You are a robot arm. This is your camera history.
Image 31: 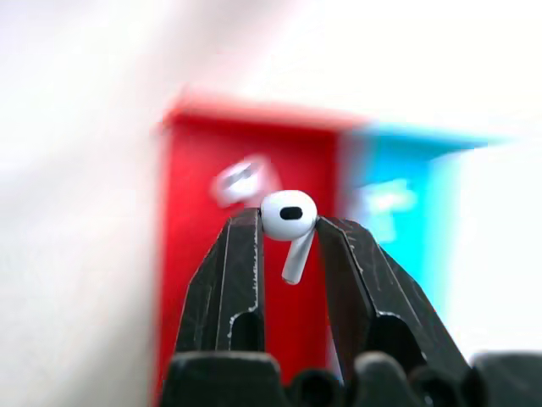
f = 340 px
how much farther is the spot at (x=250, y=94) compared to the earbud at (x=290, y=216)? By about 2.2 in.
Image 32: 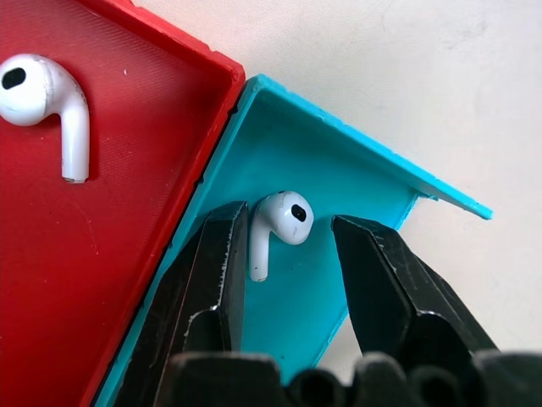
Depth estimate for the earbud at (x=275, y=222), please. Estimated at 3.6 in.
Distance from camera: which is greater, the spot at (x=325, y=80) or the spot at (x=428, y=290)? The spot at (x=325, y=80), I'd say.
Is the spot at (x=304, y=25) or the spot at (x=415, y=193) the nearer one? The spot at (x=304, y=25) is closer to the camera.
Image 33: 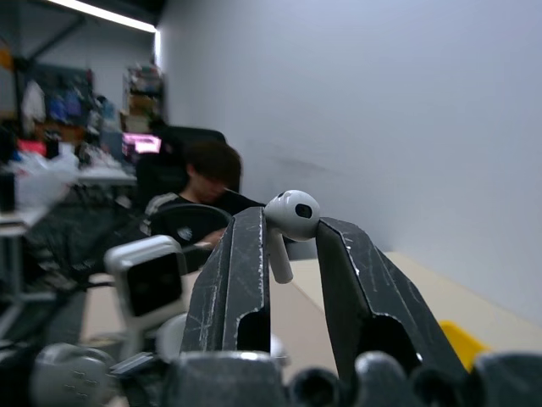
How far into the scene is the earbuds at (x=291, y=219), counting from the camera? Approximately 3.9 in.
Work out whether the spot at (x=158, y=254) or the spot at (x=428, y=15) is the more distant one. The spot at (x=428, y=15) is more distant.
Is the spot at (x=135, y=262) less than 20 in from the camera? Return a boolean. True
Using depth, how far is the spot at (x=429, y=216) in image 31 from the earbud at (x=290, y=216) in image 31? I get 4.4 in.
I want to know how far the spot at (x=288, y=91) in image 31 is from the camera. 6.3 in, roughly.
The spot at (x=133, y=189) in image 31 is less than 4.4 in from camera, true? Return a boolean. False
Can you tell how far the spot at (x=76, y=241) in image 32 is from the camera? 3.6 in or so.
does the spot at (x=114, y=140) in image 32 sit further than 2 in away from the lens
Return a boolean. True
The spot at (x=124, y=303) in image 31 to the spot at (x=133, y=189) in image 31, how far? It comes to 2.0 in.
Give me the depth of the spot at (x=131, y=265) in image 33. Maybe 8.8 in.
